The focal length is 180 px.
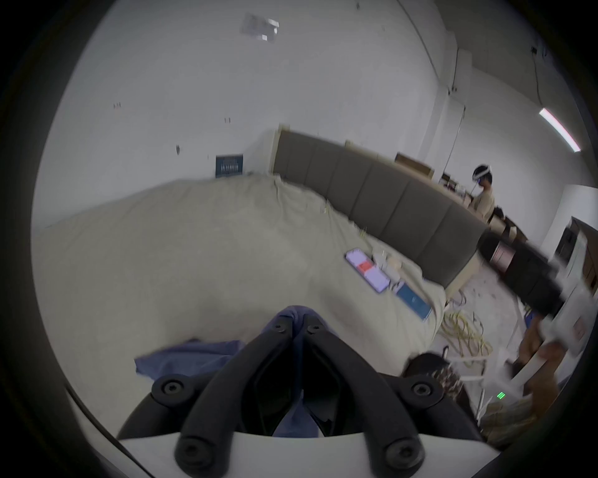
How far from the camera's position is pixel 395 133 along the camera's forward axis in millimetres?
1970

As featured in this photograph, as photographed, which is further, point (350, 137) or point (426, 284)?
point (350, 137)

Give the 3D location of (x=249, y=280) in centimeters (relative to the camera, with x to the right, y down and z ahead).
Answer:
(-11.9, 9.8, 40.2)

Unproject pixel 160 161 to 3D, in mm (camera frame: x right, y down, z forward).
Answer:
(-711, -400, 659)

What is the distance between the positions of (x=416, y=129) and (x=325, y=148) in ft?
10.127

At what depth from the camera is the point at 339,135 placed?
139.5 centimetres

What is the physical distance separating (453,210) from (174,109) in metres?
1.221

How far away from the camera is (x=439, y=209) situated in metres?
0.447

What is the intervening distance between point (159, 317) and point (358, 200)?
28.96 inches

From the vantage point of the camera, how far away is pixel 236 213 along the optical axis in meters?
0.613

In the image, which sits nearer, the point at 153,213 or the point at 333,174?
the point at 153,213

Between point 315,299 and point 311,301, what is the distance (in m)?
0.013

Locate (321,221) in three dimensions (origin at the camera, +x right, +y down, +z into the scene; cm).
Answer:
(8.6, -7.0, 67.6)

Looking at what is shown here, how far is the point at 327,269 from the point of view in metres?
0.488

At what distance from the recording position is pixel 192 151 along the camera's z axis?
757 mm

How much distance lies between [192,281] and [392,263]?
594 millimetres

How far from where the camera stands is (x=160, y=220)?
48.5 cm

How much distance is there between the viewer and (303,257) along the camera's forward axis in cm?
50.4

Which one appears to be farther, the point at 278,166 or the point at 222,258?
the point at 278,166

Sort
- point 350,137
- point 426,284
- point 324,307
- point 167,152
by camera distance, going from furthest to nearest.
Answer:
point 350,137, point 167,152, point 426,284, point 324,307

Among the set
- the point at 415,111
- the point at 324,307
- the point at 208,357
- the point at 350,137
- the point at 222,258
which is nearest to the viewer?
the point at 208,357

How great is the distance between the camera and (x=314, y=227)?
63.5 centimetres

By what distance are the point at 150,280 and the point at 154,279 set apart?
0.036ft
